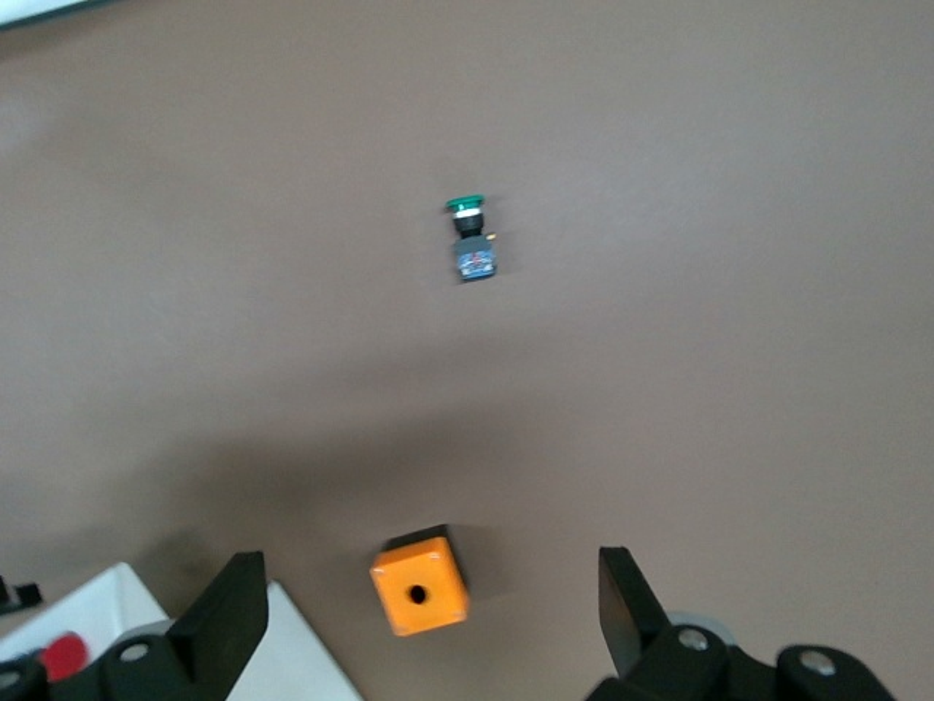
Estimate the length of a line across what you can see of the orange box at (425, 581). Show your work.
Real span ≈ 8.5 cm
Edges: (379, 598), (459, 569)
Apparent span = sqrt((459 - 379)^2 + (598 - 569)^2) = 85 px
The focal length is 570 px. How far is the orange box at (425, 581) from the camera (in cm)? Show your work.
Depth = focal length * real span / apparent span = 570 * 8.5 / 85 = 57.0 cm
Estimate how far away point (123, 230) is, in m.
0.599
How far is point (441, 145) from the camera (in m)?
0.555
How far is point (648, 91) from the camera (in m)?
0.528
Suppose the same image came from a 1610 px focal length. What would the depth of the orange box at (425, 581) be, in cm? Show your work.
Depth = focal length * real span / apparent span = 1610 * 8.5 / 85 = 161.0 cm
